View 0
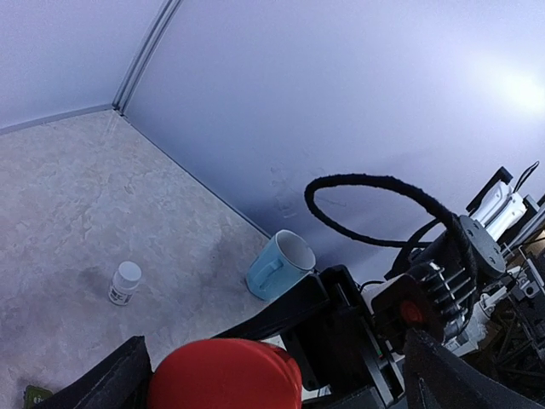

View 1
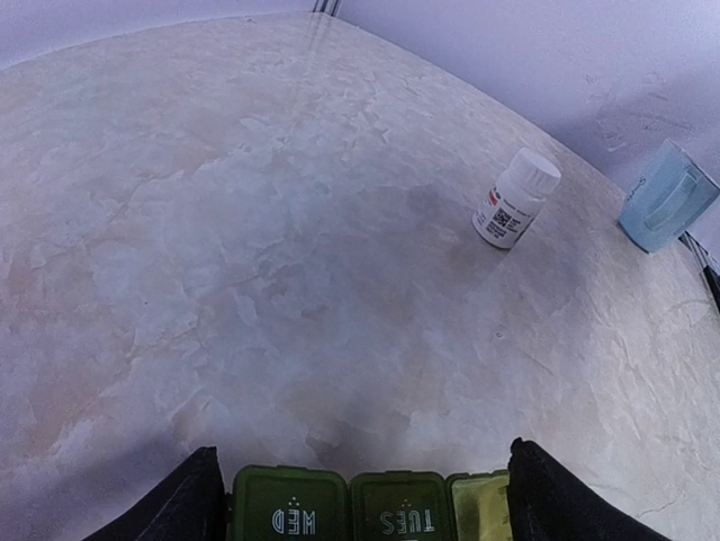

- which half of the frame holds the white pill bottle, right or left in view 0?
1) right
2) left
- 2
